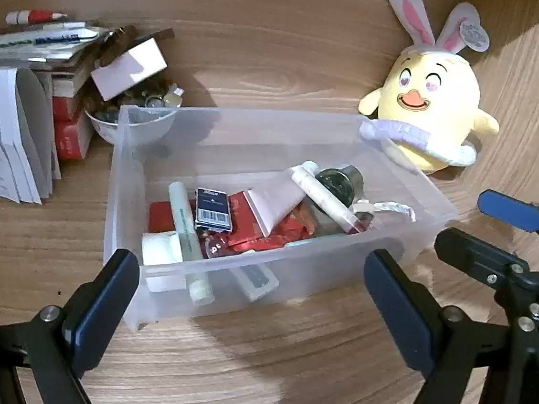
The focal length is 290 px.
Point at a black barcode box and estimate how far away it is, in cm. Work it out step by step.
Position in the image: (213, 212)
Edge pixels: (196, 210), (229, 210)
Size in the image = 229 - 196 = 33 px
Real size ~ 2.7 cm
Depth = focal length * real size / size in the image = 290 * 2.7 / 33 = 23.7 cm
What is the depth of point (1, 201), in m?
0.21
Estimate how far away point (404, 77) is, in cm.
34.5
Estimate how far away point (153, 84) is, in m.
0.31
